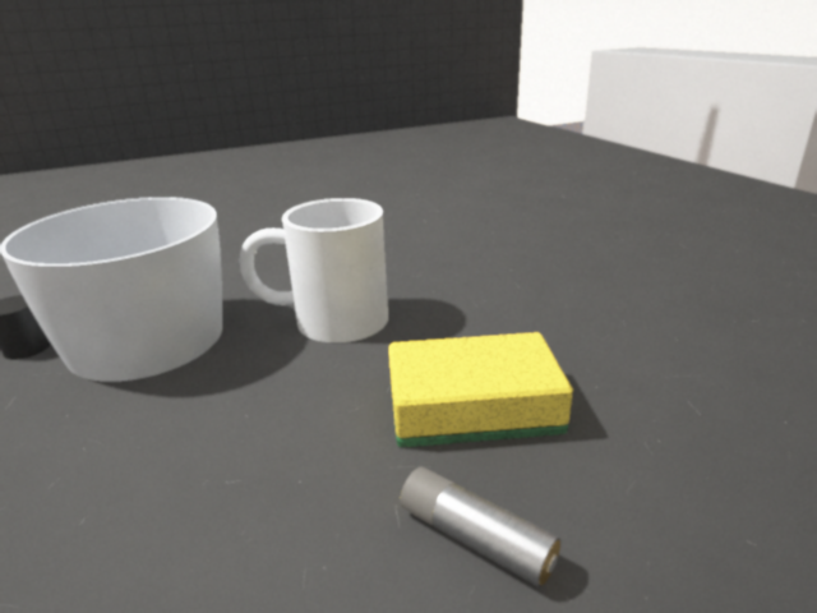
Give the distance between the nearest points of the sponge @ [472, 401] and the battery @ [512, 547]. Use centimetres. approx. 3.2 cm
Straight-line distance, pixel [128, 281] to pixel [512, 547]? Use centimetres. approx. 26.1 cm
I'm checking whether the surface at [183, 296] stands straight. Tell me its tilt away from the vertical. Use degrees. approx. 7°
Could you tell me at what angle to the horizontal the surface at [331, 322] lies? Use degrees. approx. 90°
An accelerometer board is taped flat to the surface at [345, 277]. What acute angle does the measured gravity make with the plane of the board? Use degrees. approx. 0°
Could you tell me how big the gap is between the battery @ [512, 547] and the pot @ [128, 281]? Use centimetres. approx. 19.8 cm
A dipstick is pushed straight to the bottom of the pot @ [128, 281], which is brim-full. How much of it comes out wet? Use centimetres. approx. 8.4 cm
